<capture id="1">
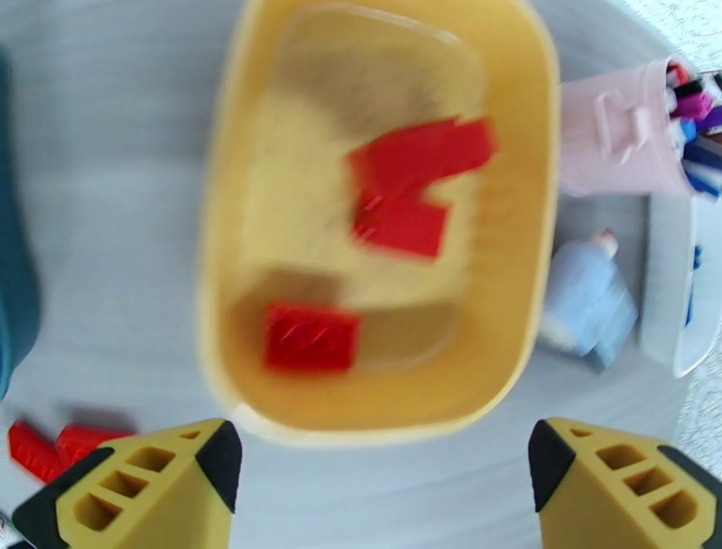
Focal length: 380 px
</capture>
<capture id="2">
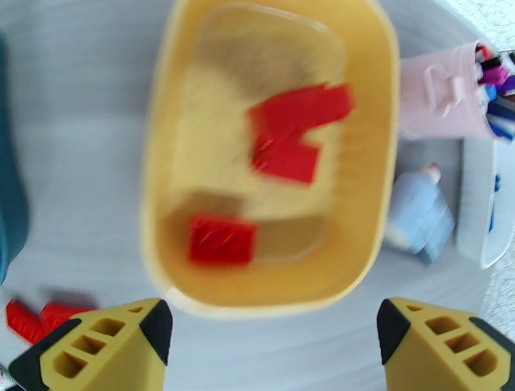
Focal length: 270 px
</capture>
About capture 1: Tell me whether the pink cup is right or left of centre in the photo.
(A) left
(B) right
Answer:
(B) right
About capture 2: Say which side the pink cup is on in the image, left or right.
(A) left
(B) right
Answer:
(B) right
